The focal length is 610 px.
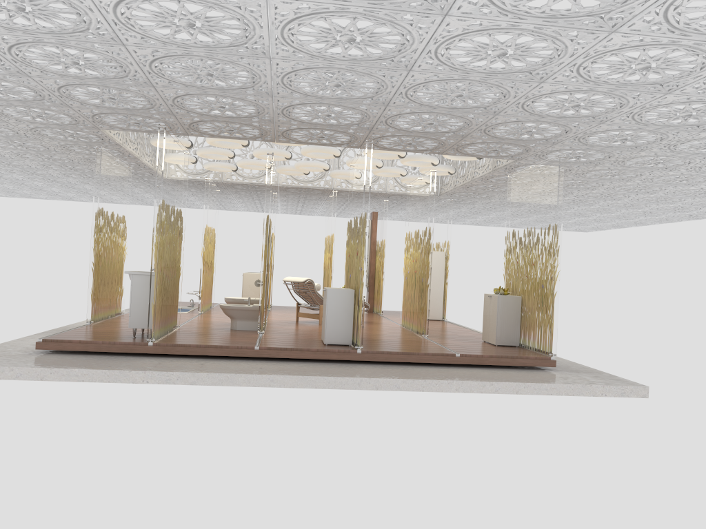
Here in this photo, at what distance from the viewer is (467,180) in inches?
473

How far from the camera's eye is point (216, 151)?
1125cm

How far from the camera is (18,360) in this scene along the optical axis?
6.54 meters

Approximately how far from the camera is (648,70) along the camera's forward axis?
5181 mm

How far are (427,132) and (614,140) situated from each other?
93.4 inches

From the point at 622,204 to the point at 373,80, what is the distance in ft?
33.0

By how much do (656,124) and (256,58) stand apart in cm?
451

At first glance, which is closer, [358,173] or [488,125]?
[488,125]

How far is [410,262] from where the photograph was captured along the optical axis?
10.6 meters

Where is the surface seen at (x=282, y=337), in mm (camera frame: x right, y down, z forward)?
(-985, 1014, 8525)

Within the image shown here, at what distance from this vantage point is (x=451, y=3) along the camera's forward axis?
13.3 feet

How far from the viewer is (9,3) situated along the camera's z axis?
4.46 meters

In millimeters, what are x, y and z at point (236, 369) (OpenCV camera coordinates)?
(-1269, 1149, 6679)

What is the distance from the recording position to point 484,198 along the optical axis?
1414cm

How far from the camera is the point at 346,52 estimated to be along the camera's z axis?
509cm

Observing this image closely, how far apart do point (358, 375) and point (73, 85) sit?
4345 mm

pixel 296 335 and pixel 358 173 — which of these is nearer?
pixel 358 173

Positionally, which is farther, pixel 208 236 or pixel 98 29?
pixel 208 236

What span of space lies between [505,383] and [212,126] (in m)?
4.94

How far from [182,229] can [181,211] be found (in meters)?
0.29

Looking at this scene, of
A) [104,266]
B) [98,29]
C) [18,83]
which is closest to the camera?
[98,29]

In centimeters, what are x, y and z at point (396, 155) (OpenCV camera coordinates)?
(76, -193, 1079)

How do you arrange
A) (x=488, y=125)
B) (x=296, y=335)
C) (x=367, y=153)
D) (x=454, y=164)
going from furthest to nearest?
1. (x=454, y=164)
2. (x=296, y=335)
3. (x=367, y=153)
4. (x=488, y=125)
